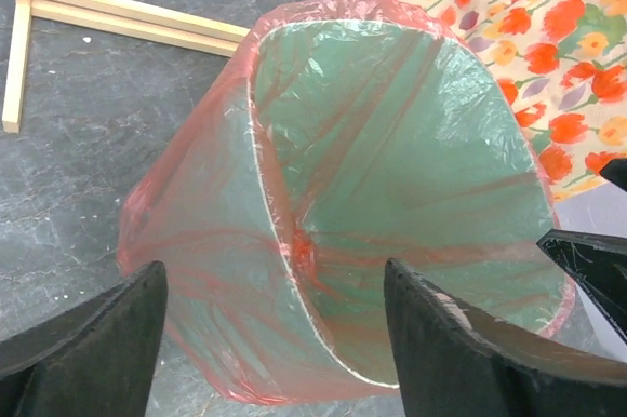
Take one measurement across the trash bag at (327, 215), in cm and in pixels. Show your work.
Actual size ≈ 19.6 cm
Opposite edges: (256, 24), (394, 391)
Size in the image = √((394 − 256)² + (391 − 24)²) = 392 px
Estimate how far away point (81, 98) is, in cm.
46.5
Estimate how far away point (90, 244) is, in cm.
42.8
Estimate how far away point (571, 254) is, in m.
0.243
